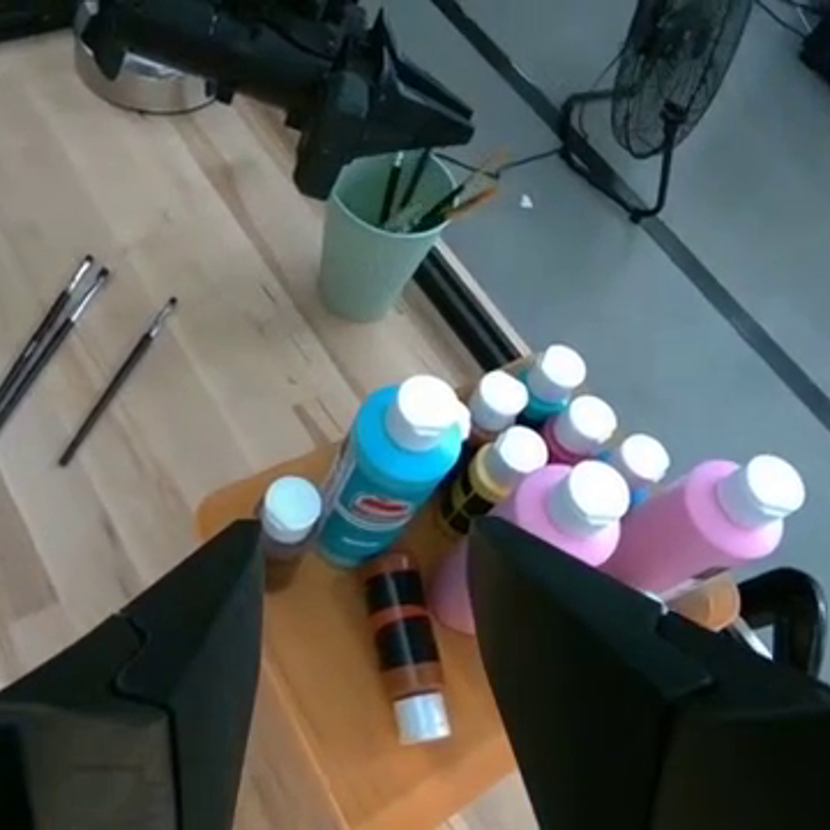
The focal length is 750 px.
> fingertips to the tall teal bottle at 402,448 under 500 millimetres?
A) No
B) Yes
B
